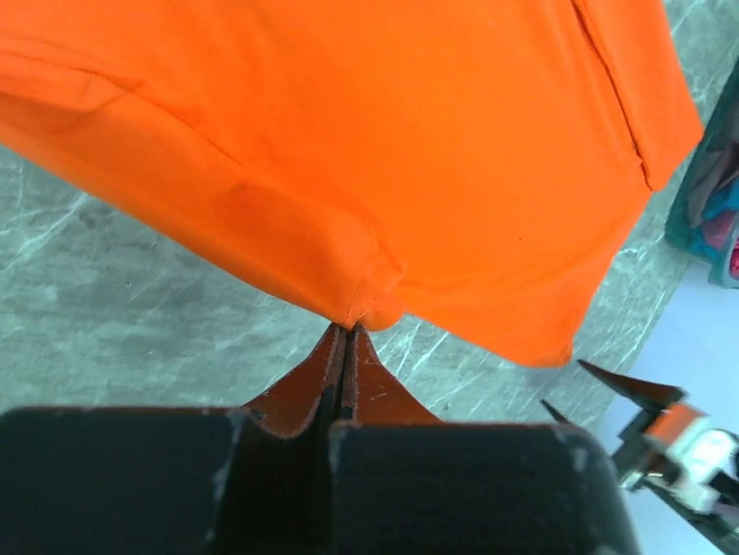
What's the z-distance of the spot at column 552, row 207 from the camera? Maybe 427 mm.
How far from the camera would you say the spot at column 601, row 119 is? I'd estimate 417 mm.
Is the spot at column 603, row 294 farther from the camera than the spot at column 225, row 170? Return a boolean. true
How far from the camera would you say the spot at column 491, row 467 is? 31 mm, roughly.
